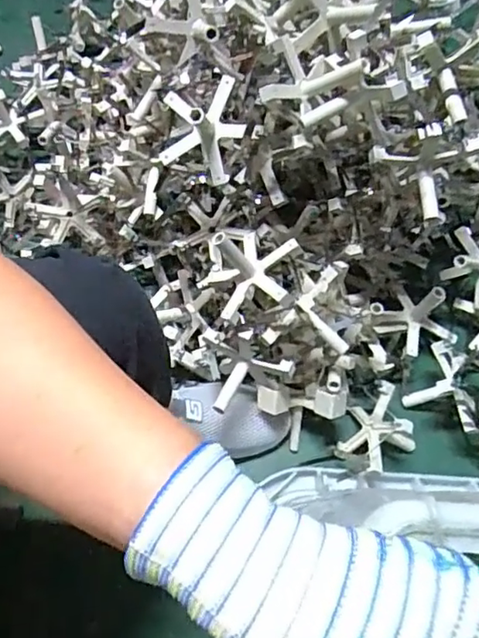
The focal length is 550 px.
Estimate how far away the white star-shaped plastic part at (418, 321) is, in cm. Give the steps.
Edges: (374, 330), (449, 330)
Real size ≈ 9.3 cm
Size in pixels = 449 − 374 = 75 px
Distance = focal length × real size / size in pixels = 550 × 9.3 / 75 = 68.2 cm
